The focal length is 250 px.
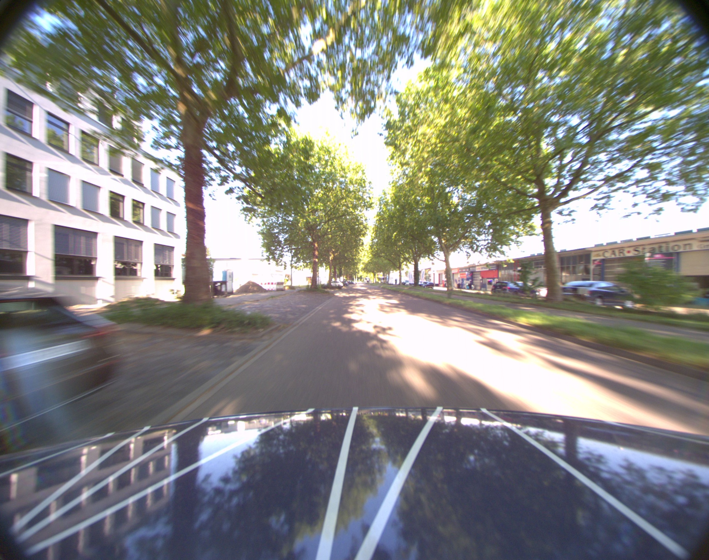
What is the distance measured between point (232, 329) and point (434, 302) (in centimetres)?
1178

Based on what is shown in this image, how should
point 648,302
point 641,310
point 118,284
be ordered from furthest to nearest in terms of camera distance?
point 118,284
point 641,310
point 648,302

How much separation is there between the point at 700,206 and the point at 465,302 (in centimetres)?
1143

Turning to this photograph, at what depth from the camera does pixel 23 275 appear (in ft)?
44.2

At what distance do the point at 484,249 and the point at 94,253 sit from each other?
36.3 meters

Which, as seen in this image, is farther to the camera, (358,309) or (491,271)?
(491,271)

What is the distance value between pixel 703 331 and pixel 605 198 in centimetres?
1256

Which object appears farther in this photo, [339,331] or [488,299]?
[488,299]

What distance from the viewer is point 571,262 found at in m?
28.8

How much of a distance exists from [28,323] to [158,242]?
2512 cm

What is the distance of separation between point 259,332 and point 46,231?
17304 mm

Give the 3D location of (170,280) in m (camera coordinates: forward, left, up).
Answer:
(23.91, 17.85, 0.19)

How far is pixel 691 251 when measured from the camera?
1856 cm

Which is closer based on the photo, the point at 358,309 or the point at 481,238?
the point at 358,309

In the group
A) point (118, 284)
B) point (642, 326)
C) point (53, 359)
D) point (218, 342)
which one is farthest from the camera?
point (118, 284)

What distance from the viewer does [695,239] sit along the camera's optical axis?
18.2m

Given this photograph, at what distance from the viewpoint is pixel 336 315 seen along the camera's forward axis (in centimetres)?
1157

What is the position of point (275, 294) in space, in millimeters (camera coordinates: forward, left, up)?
(23981, 7789, -1076)

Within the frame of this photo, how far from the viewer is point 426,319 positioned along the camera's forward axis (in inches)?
351

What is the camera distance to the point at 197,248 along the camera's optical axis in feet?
23.5

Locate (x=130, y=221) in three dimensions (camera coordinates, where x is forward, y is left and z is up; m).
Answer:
(19.66, 17.81, 4.83)

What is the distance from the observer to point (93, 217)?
16898mm

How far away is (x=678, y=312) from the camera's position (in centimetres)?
837
